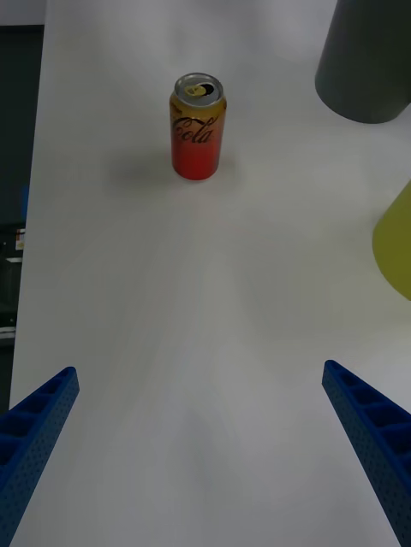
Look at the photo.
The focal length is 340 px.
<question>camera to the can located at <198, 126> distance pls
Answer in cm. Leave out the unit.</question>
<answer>37.3</answer>
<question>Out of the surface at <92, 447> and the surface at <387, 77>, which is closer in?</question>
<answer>surface at <92, 447></answer>
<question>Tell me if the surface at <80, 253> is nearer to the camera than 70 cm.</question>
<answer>yes</answer>
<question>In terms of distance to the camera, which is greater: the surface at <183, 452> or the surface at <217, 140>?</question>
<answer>surface at <217, 140></answer>
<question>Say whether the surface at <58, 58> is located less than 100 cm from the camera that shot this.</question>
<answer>yes</answer>
